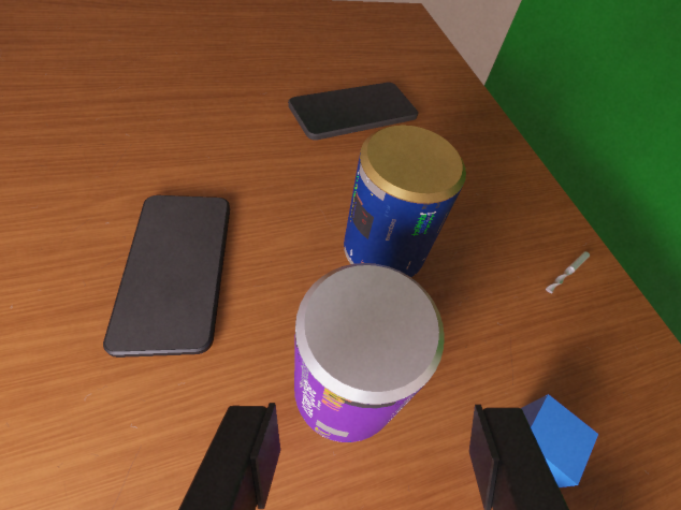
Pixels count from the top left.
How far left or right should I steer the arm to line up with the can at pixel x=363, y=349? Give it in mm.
left 6

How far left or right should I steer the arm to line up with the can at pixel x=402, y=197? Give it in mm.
right 16

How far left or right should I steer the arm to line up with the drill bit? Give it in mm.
right 183

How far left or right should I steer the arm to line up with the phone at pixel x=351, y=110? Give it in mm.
left 28

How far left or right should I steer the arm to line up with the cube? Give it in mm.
right 117

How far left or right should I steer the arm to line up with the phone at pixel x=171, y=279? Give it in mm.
left 153

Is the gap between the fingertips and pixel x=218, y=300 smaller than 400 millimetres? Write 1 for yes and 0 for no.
1

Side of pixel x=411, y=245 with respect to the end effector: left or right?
right

